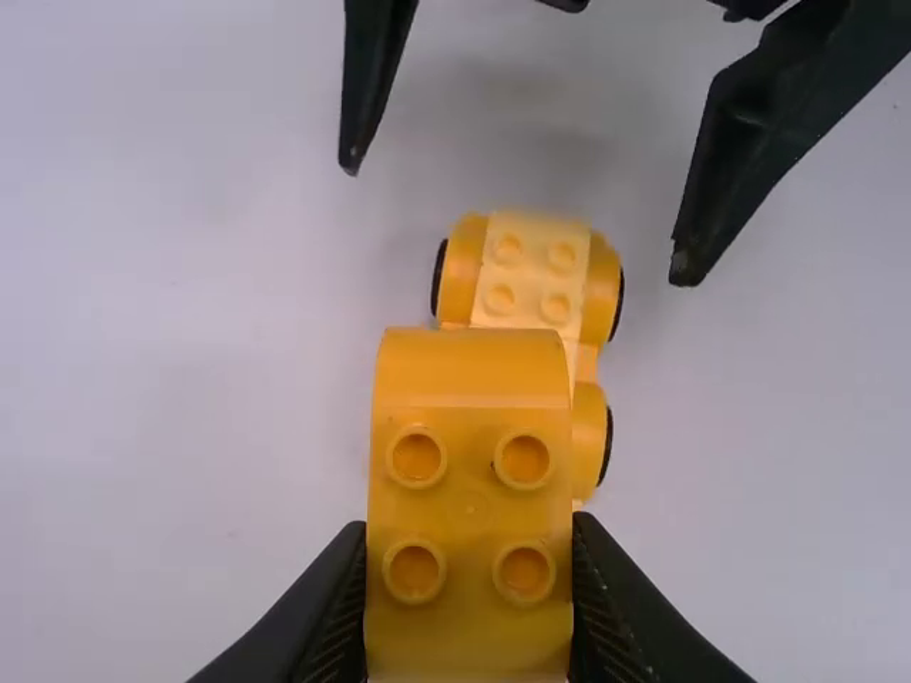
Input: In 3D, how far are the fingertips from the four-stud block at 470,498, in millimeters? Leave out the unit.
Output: 17
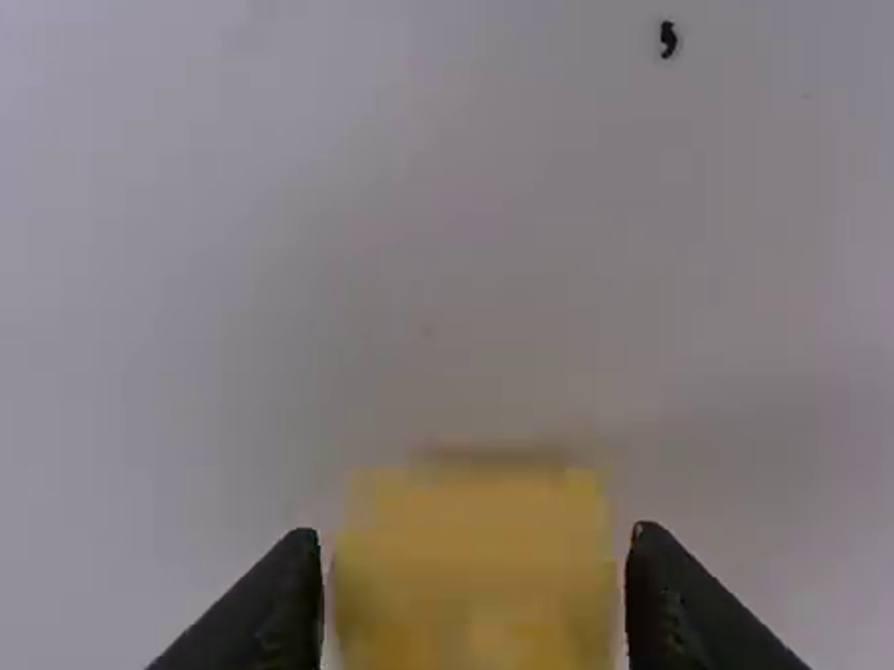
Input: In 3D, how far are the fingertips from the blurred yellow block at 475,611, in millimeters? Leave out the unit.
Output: 15
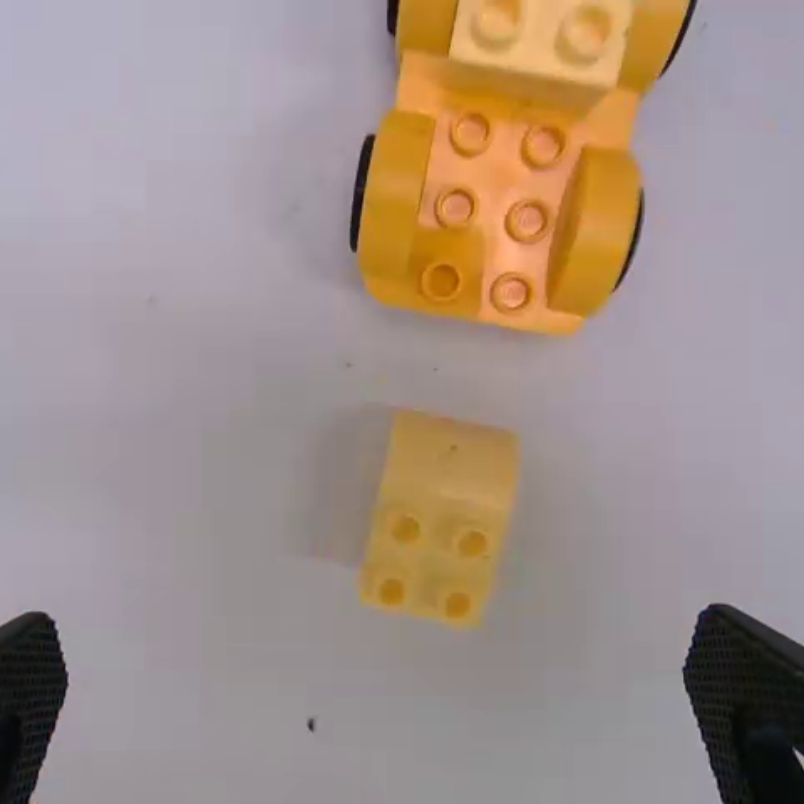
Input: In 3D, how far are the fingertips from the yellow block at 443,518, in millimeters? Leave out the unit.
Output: 59
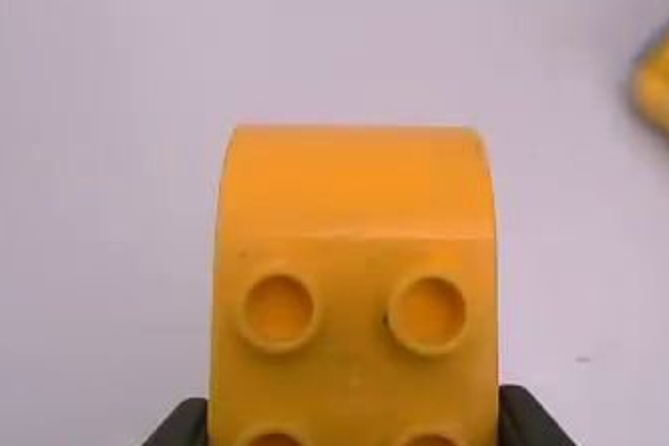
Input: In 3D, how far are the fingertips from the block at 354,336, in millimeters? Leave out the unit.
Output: 18
